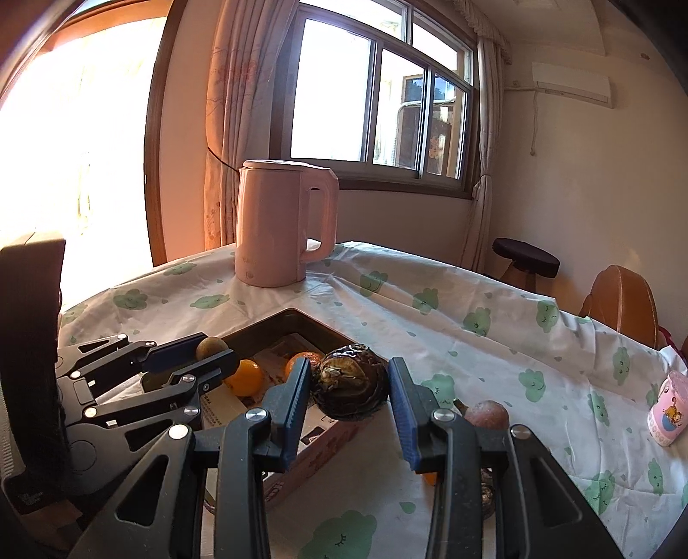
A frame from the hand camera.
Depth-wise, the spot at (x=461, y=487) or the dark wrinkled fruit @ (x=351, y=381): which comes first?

the spot at (x=461, y=487)

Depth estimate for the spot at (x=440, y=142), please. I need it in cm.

171.4 cm

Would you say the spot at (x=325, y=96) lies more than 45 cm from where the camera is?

yes

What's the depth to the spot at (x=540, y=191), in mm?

1744 mm

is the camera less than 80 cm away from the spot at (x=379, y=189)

no

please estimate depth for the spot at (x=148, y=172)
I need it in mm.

727 mm

